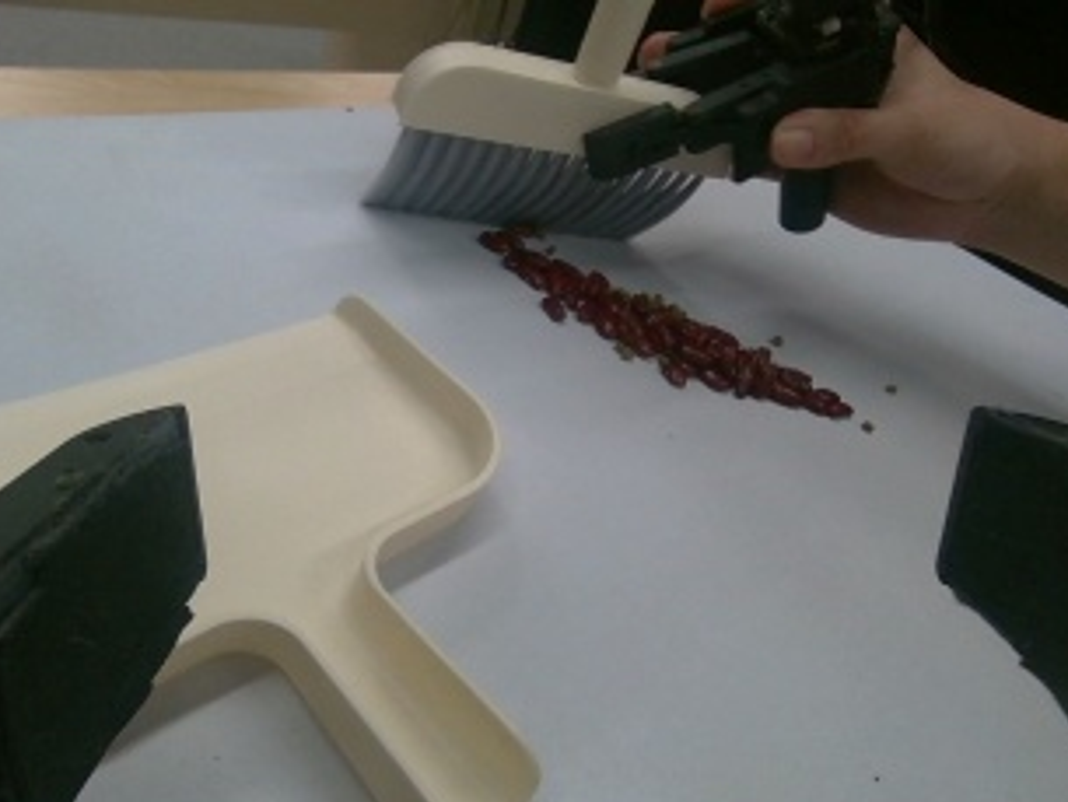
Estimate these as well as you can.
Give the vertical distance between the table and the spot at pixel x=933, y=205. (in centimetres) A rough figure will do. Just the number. 8
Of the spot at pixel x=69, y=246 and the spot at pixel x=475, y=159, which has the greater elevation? spot at pixel x=475, y=159
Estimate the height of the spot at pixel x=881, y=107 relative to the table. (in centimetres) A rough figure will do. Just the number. 11
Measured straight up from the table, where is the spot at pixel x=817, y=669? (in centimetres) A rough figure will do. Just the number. 0
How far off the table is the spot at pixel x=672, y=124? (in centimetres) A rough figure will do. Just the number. 8
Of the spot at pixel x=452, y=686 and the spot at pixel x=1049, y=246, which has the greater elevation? spot at pixel x=1049, y=246
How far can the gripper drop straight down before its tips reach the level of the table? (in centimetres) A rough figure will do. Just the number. 10
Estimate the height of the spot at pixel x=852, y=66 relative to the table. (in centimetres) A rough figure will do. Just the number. 12
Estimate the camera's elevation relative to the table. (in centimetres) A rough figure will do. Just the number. 17
